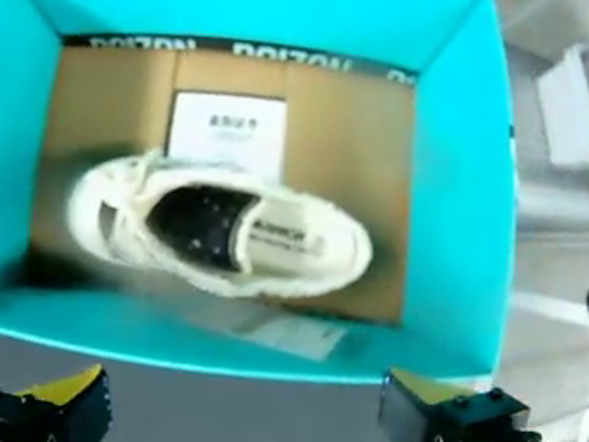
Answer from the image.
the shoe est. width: 3.3 in.
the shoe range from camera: 11.1 in.
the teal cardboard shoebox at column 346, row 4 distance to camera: 9.9 in.
